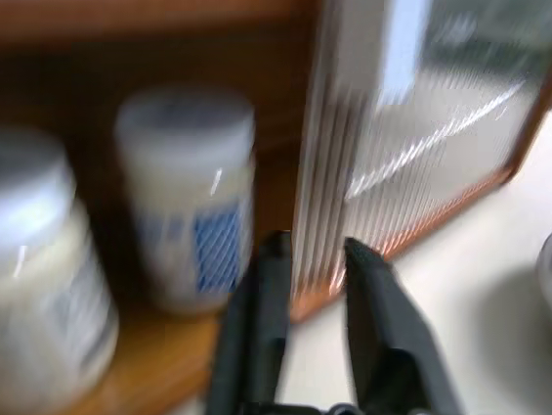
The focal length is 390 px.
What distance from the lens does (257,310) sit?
0.242ft

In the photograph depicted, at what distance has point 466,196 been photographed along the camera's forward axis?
0.264 metres

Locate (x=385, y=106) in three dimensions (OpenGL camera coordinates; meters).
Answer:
(0.039, 0.036, -0.137)

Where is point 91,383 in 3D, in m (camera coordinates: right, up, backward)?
(-0.068, -0.065, -0.143)

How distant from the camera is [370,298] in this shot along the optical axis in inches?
3.20

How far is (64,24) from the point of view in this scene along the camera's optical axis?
8.5cm

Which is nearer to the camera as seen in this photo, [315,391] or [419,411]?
[419,411]

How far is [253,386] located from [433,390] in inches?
1.25

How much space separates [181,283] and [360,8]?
12.4cm

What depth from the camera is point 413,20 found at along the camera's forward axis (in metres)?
0.113

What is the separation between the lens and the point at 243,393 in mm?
65

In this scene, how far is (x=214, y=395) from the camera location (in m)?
0.066

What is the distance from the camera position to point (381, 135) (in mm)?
153

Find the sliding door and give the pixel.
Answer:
[406,127]

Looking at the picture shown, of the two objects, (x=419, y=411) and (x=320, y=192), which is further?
(x=320, y=192)

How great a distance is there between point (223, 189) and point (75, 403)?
0.095 m

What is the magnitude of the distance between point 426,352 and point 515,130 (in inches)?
10.27

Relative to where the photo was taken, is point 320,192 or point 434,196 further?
point 434,196
